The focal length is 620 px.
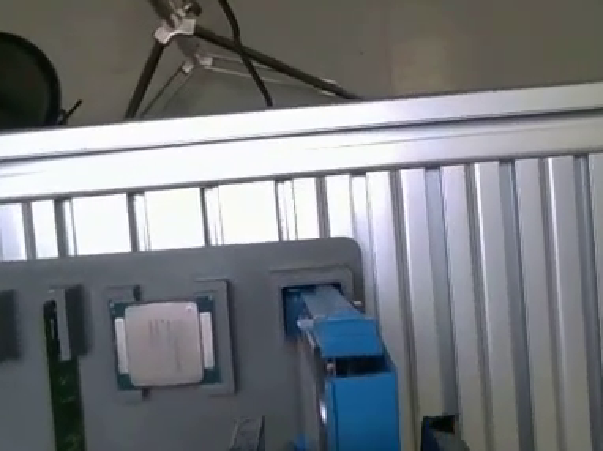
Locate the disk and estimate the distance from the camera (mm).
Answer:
(349,398), 172 mm

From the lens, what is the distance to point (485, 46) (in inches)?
45.58

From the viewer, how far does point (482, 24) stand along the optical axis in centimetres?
115.7

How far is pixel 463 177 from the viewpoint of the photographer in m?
0.333

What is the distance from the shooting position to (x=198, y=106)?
1.080 metres

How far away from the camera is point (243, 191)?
0.330 metres

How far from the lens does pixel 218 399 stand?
1.058 feet

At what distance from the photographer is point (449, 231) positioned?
333 mm

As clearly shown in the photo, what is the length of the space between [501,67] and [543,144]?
2.939 feet

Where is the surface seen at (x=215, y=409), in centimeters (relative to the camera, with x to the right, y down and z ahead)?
(-4.5, 9.7, 32.2)

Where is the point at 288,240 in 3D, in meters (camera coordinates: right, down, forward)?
(-0.007, 0.008, 0.324)

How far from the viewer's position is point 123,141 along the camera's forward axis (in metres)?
0.327

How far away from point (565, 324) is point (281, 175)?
0.569 feet

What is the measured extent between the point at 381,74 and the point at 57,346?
953 millimetres

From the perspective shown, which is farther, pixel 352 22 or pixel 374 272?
pixel 352 22

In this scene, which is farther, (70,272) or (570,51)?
(570,51)

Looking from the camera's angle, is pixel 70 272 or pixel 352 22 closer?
pixel 70 272

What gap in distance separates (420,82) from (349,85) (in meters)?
0.132
